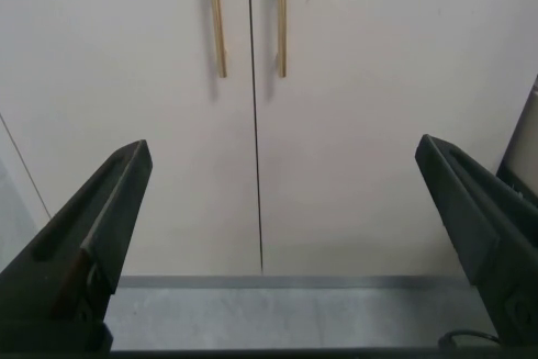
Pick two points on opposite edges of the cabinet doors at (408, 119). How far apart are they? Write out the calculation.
Physical size ≈ 39.2 cm
Opposite edges: (257, 119), (517, 119)
Size in pixels = 517 - 257 = 260 px
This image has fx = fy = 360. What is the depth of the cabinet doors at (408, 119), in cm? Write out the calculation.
Depth = focal length × physical size / size in pixels = 360 × 39.2 / 260 = 54.3 cm
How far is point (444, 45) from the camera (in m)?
0.466
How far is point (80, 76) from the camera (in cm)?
48.7
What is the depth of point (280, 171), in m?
0.588
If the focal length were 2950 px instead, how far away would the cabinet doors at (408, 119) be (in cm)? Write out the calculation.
Depth = focal length × physical size / size in pixels = 2950 × 39.2 / 260 = 444.8 cm
